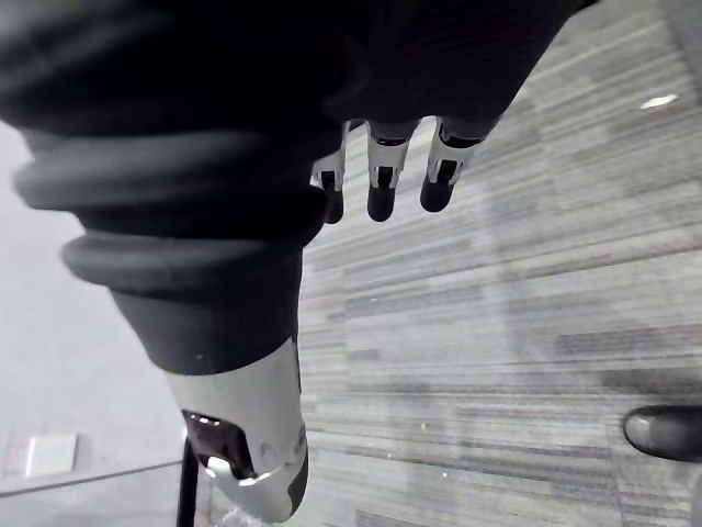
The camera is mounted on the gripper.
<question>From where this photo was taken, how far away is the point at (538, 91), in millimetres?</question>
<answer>About 624 millimeters</answer>
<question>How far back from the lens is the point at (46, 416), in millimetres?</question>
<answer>About 724 millimeters</answer>
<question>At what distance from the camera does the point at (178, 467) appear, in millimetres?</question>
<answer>About 928 millimeters</answer>
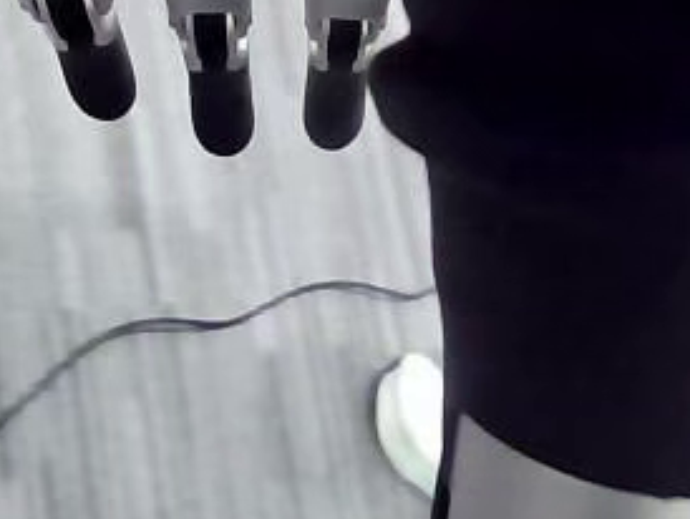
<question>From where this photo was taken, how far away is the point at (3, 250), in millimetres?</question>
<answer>About 703 millimeters</answer>
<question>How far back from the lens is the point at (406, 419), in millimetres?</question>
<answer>About 916 millimeters</answer>
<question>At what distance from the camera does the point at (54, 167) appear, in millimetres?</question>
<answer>About 753 millimeters</answer>
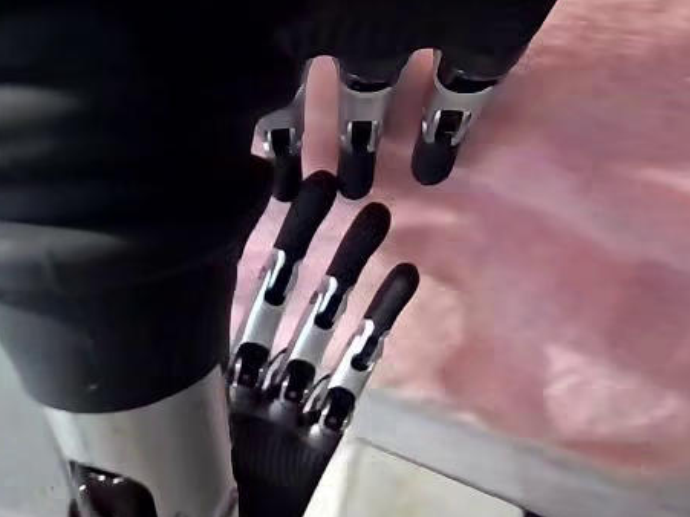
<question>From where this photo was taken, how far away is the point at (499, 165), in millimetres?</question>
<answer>About 173 millimeters</answer>
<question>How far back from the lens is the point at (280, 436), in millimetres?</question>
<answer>About 184 millimeters</answer>
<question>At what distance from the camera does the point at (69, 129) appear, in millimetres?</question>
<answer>About 43 millimeters</answer>
